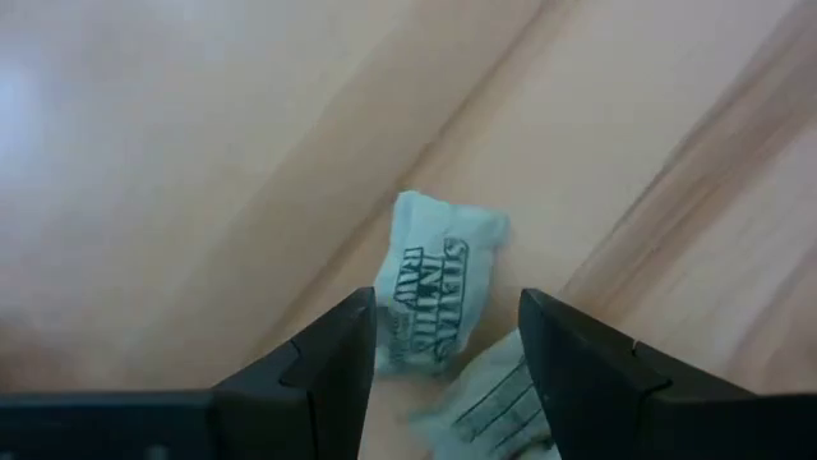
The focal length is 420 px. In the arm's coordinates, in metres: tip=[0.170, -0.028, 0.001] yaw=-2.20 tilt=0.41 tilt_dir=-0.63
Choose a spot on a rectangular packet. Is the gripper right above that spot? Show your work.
Rectangular packet: pixel (432, 280)
Where the gripper would land: (450, 305)
Error right in the image ≈ -0.004 m
Error up in the image ≈ 0.007 m
Image right, in the arm's axes = (cos(yaw), sin(yaw)) = (cos(-2.20), sin(-2.20)) = (-0.589, -0.808)
Image up, in the arm's axes = (-sin(yaw), cos(yaw)) = (0.808, -0.589)
Move = error right × image right + error up × image up = -0.004 × (-0.589, -0.808) + 0.007 × (0.808, -0.589) = (0.008, -0.001) m
Goal = tip + move = (0.170, -0.028) + (0.008, -0.001) = (0.178, -0.029) m
Length of the move = √(0.008² + (-0.001)²) = 0.008 m
Lined up (within 0.02 m)? 0.008 < 0.02, so yes
